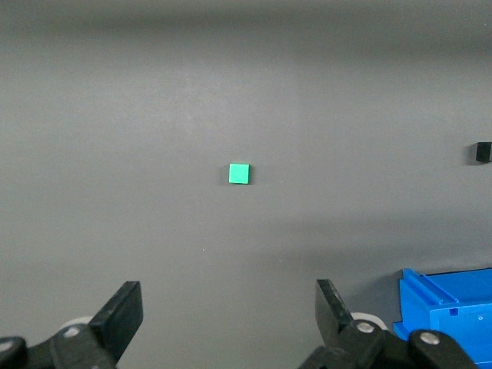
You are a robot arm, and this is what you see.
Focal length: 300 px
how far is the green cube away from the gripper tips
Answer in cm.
40.1 centimetres
